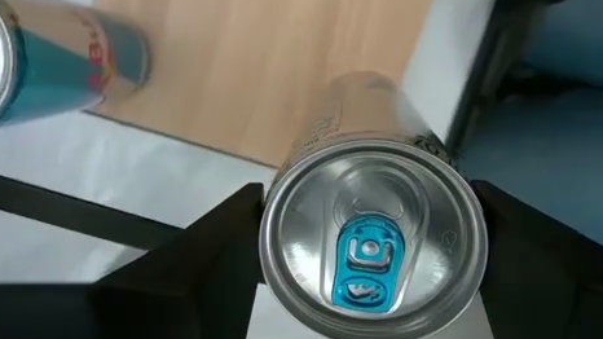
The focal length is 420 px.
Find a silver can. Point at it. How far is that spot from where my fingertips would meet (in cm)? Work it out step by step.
Where the fingertips would meet: at (354, 200), depth: about 11.0 cm
Silver can: at (373, 233), depth: about 8.9 cm
Forward = object depth - fingertip depth = 8.9 - 11.0 = -2.1 cm
Right of the fingertips: about 0.2 cm
Down from the fingertips: about 0.3 cm
Total distance = sqrt(forward^2 + right^2 + down^2) = sqrt((-2.1)^2 + 0.2^2 + 0.3^2) = 2.1 cm
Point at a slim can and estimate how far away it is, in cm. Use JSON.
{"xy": [14, 57], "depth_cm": 12.7}
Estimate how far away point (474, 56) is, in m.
0.32
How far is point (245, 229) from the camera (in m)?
0.08
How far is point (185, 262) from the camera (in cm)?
6.4
